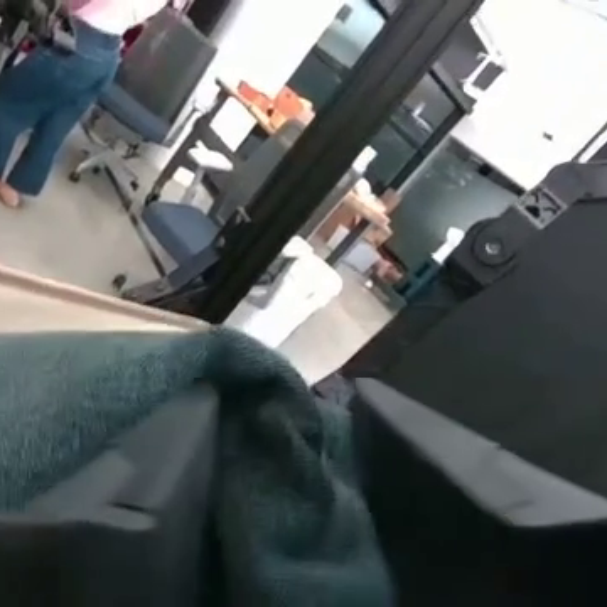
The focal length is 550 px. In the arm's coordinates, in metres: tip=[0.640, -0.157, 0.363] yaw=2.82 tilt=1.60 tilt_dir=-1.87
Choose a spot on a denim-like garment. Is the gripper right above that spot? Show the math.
Denim-like garment: at (262, 420)
Where the gripper would land: (276, 403)
Error right in the picture ≈ -0.003 m
Error up in the picture ≈ -0.006 m
Picture right, in the arm's axes = (cos(yaw), sin(yaw)) = (cos(2.82), sin(2.82)) = (-0.949, 0.316)
Picture up, in the arm's axes = (-sin(yaw), cos(yaw)) = (-0.316, -0.949)
Move = error right × picture right + error up × picture up = -0.003 × (-0.949, 0.316) + (-0.006) × (-0.316, -0.949) = (0.005, 0.005) m
New position = tip + move = (0.640, -0.157) + (0.005, 0.005) = (0.645, -0.152) m
Length of the move = √(0.005² + 0.005²) = 0.007 m
Lined up (within 0.02 m)? 0.007 < 0.02, so yes
